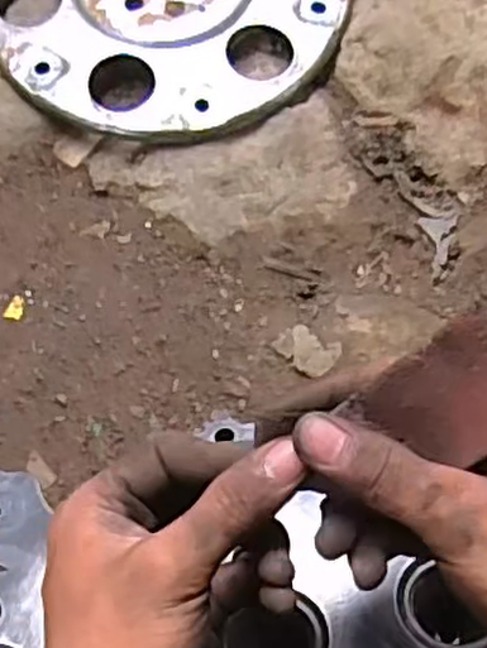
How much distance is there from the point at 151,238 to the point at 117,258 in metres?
0.027

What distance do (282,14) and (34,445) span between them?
1.133 ft

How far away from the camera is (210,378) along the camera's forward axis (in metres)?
0.552

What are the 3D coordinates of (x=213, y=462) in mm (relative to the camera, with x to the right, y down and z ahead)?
(-11, 50, 296)

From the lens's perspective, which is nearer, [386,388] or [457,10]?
[386,388]

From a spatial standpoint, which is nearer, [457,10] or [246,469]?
[246,469]

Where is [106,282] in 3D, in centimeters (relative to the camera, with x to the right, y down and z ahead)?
(-9.2, -2.7, 58.1)

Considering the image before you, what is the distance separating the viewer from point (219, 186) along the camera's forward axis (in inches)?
23.29

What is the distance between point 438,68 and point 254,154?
144 mm

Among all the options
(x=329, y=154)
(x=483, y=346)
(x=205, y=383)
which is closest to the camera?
(x=483, y=346)

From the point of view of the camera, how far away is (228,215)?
23.03 inches

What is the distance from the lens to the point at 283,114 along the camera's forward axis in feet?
2.030

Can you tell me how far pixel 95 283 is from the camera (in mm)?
581

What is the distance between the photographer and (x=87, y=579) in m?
0.269

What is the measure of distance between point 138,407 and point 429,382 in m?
0.296

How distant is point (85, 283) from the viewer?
1.905 ft

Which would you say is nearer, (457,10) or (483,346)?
(483,346)

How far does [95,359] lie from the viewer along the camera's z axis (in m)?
0.559

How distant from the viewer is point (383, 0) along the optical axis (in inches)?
25.46

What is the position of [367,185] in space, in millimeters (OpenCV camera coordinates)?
(85, -93, 603)

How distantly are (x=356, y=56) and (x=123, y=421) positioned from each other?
308 millimetres

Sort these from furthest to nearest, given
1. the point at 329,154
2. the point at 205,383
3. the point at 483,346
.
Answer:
the point at 329,154, the point at 205,383, the point at 483,346

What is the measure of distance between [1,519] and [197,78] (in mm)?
344
